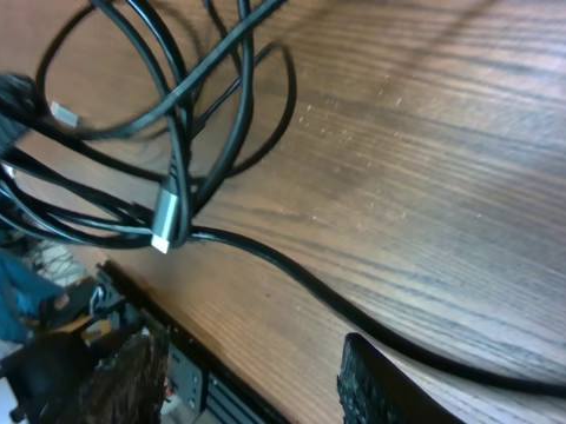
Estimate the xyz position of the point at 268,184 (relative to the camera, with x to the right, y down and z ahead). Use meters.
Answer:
(-0.012, -0.023, 0.312)

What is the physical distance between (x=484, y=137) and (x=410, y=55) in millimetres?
61

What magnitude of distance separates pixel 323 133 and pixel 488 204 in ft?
0.37

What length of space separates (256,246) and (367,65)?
0.568 ft

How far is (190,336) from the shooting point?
0.44m

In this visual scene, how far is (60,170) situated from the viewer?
1.931 feet

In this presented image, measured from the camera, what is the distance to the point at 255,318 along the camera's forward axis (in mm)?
360

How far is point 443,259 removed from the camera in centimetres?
23.7

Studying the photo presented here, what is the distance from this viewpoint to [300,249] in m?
0.31

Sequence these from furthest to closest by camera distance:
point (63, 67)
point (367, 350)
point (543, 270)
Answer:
point (63, 67) > point (543, 270) > point (367, 350)

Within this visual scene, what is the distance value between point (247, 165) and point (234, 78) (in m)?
0.07

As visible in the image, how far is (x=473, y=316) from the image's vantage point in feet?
0.77

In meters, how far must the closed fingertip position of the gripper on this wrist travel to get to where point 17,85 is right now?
0.12

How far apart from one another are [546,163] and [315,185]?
138 mm

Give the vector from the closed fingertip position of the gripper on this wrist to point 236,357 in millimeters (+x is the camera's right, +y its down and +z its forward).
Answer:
(-42, 116, 298)

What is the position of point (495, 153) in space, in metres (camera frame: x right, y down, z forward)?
(0.112, -0.031, 0.207)

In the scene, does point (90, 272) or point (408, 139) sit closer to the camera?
point (408, 139)

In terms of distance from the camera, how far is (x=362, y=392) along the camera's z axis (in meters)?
0.08

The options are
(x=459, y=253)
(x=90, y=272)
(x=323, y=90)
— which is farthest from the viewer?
(x=90, y=272)

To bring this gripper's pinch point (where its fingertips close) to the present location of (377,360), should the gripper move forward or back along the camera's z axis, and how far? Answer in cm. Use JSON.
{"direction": "back", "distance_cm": 1.7}

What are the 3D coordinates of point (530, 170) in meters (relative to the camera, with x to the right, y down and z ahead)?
(0.124, -0.021, 0.199)

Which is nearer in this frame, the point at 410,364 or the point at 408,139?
the point at 408,139

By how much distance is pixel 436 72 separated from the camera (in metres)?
0.22

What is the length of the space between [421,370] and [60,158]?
1.889ft

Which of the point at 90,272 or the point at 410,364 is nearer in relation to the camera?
the point at 410,364

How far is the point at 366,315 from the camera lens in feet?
0.92

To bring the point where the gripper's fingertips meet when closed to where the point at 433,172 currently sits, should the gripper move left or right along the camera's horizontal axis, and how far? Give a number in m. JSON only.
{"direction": "right", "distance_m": 0.094}
